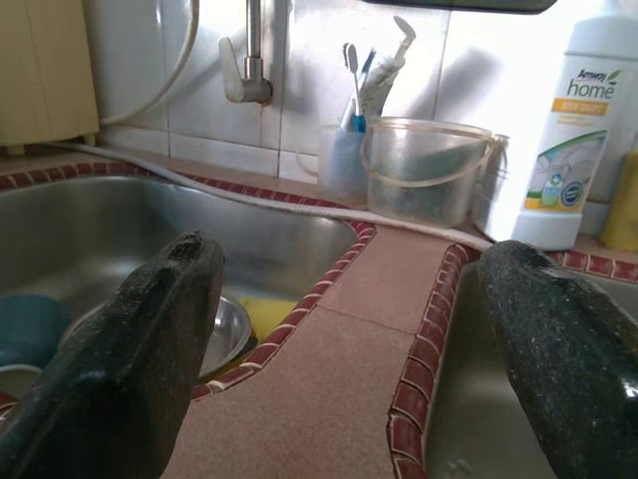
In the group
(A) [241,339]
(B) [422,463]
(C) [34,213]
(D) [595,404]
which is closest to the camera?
(D) [595,404]

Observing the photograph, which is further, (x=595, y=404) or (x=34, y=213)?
(x=34, y=213)

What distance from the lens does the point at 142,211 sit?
54.0 cm

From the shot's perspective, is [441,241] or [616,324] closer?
[616,324]

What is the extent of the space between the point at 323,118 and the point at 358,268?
261 mm

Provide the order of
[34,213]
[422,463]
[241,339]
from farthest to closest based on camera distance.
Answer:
[34,213] → [241,339] → [422,463]

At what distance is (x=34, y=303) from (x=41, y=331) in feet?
0.148

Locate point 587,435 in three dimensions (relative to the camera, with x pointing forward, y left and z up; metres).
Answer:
(0.062, -0.042, -0.032)

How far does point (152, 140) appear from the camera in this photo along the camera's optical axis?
2.030 ft

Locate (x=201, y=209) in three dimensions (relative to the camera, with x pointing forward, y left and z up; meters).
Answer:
(0.504, 0.146, 0.031)

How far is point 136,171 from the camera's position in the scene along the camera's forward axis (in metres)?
0.541

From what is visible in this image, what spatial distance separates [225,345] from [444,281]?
0.639 ft

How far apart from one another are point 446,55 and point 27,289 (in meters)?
0.552

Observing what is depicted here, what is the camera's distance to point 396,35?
36.2cm

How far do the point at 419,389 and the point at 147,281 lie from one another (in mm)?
161

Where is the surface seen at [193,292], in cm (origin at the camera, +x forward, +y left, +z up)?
(7.8, 2.4, -1.1)

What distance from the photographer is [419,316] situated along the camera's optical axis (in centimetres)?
24.9

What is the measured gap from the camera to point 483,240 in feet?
1.179

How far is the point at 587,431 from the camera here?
62 millimetres

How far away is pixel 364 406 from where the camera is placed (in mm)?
176

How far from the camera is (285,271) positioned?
481mm

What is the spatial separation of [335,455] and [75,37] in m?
0.639

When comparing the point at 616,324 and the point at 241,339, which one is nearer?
the point at 616,324
